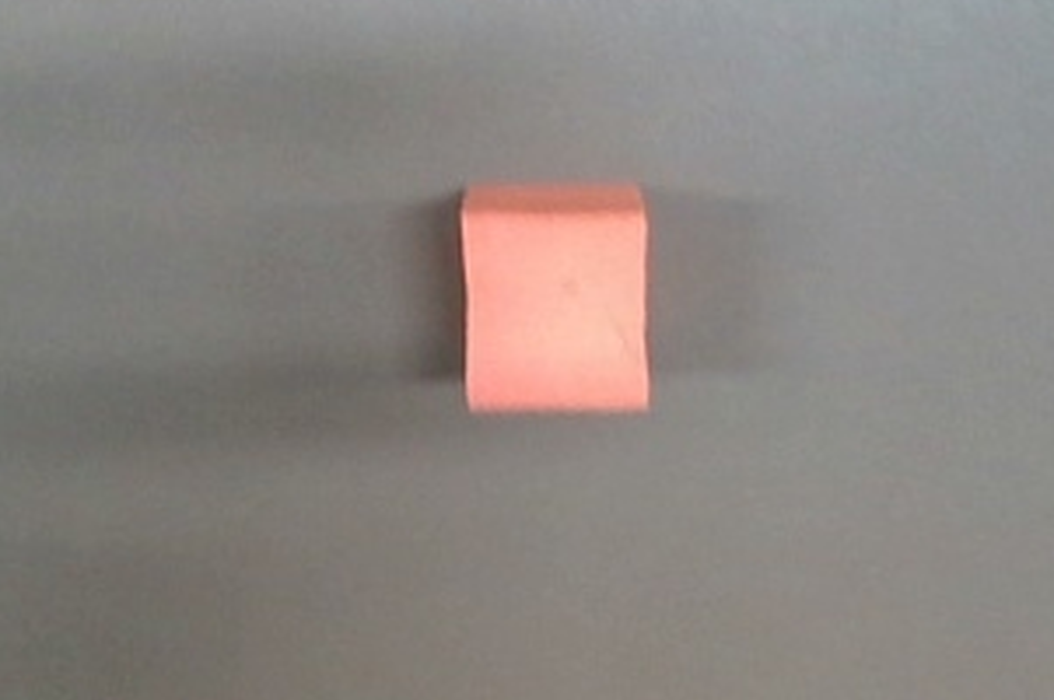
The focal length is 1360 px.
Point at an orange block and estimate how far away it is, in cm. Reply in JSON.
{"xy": [555, 253], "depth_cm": 41.8}
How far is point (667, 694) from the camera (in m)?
0.53
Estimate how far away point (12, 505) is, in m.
0.51
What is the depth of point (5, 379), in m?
0.49
